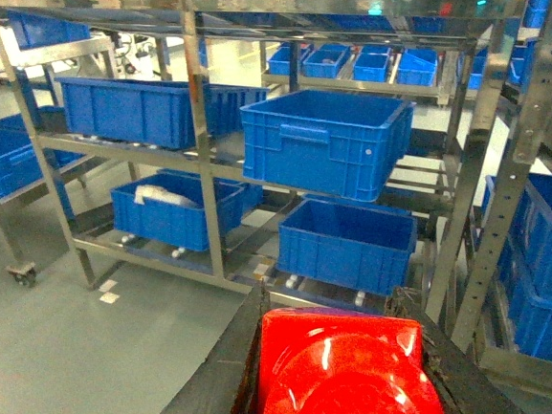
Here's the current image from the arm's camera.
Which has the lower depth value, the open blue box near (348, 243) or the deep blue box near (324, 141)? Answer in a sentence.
The deep blue box is nearer.
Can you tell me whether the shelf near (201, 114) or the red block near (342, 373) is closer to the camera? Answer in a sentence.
The red block is nearer the lens.
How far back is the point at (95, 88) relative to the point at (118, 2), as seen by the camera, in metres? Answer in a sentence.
My estimate is 0.260 metres.
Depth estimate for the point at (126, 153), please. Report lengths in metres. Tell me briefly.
Approximately 1.146 metres.
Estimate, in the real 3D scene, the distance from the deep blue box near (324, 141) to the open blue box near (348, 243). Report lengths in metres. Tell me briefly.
About 0.468 metres apart.
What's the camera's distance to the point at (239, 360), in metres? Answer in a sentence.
I'd estimate 0.067 metres.
